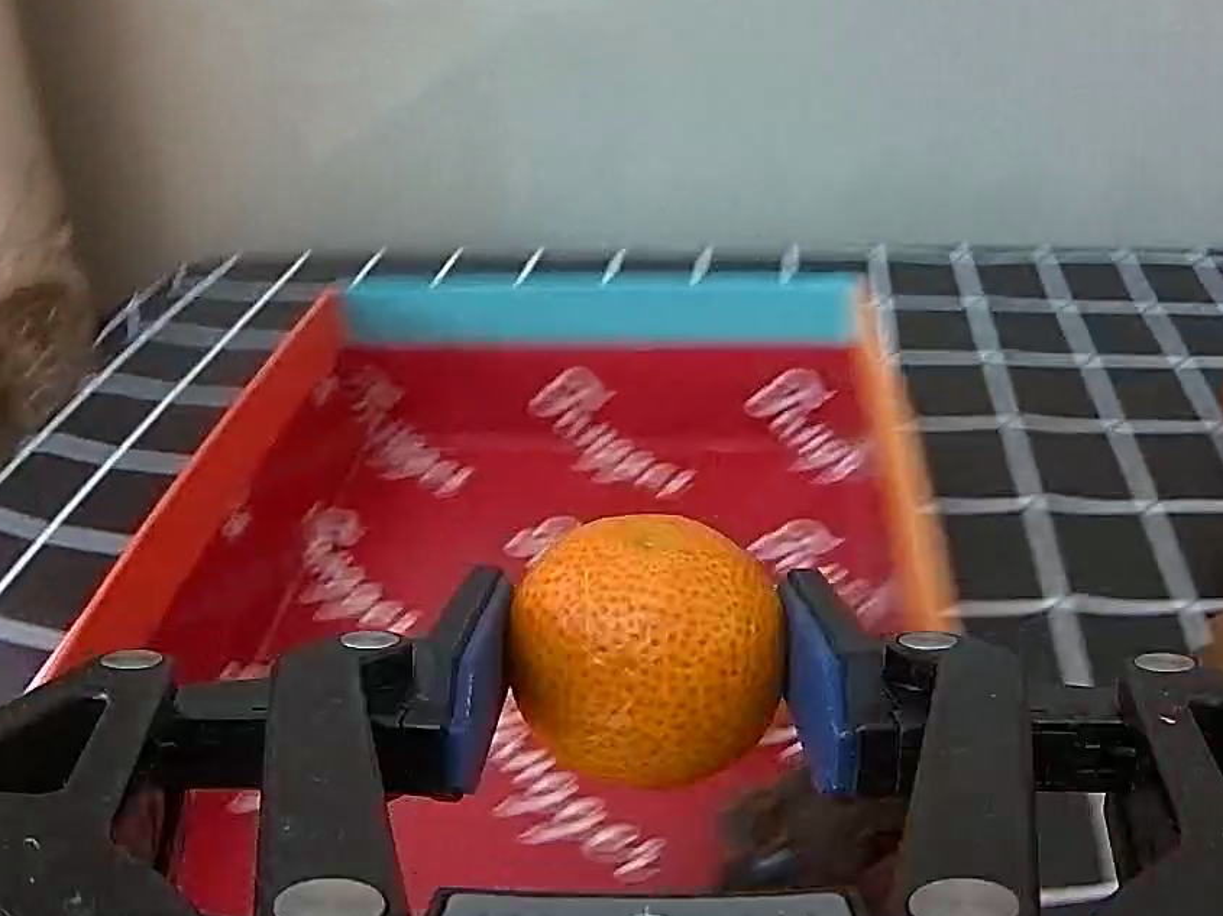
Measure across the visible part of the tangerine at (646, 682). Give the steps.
Actual size ≈ 3.5 cm
Endpoints: (646, 514), (646, 786)
Apparent size = 786 - 514 = 272 px
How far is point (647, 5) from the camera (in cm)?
50.0
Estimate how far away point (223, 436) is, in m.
0.261
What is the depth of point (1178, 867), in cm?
6.0
